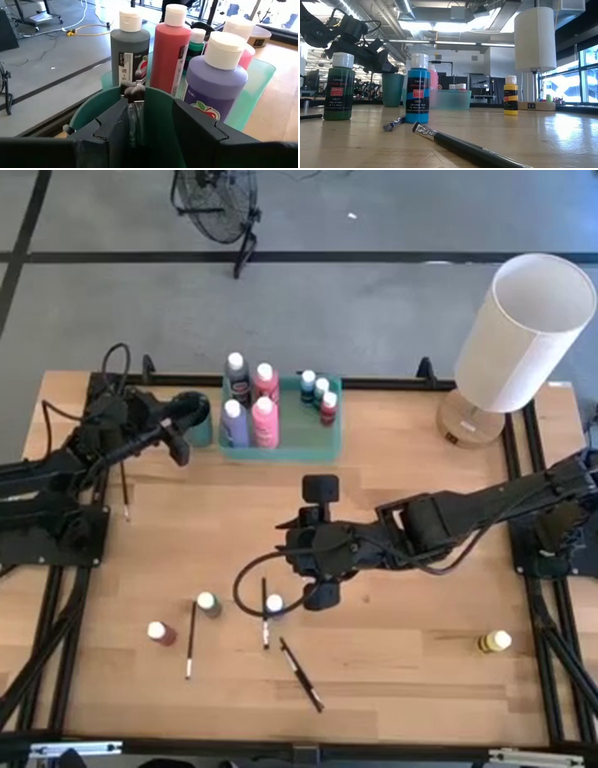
Operator: To center the gripper on the thin brush seen at 132,106, go left or right?
A. left B. right
Robot: A
